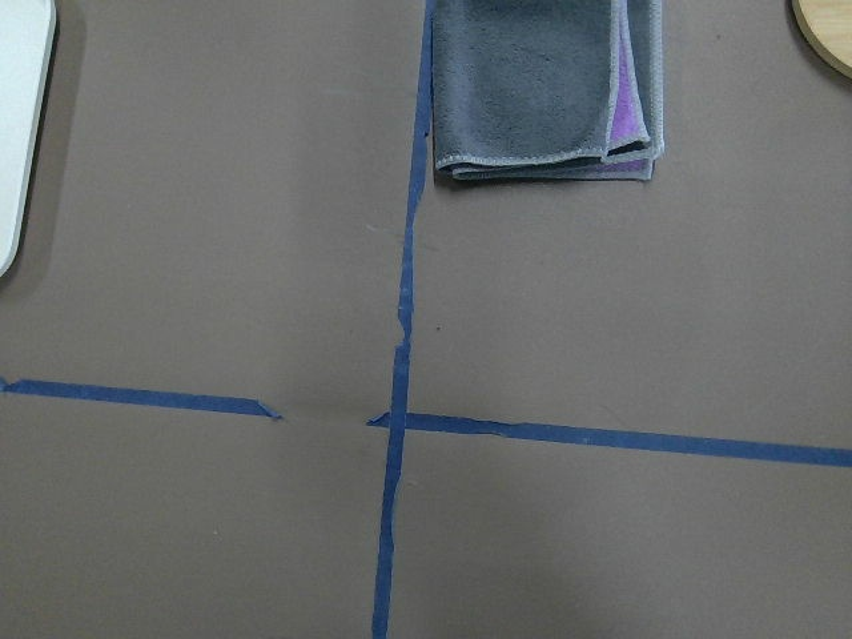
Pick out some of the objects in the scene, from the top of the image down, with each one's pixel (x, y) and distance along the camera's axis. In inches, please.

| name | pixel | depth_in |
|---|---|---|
| white tray | [27, 27] | 16.7 |
| gray folded cloth | [522, 88] | 14.5 |
| blue tape | [400, 392] | 14.9 |
| blue tape | [246, 406] | 15.4 |
| blue tape | [835, 457] | 13.6 |

